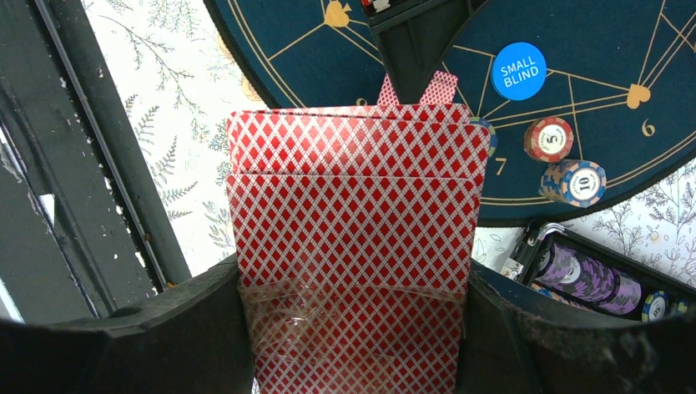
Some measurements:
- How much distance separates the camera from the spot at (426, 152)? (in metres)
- 0.089 m
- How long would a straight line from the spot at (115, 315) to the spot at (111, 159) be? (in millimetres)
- 300 mm
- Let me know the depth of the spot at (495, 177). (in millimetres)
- 338 mm
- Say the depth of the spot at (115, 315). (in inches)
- 2.9 in
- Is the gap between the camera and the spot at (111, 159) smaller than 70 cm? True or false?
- true
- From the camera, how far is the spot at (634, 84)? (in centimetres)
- 33.4 cm
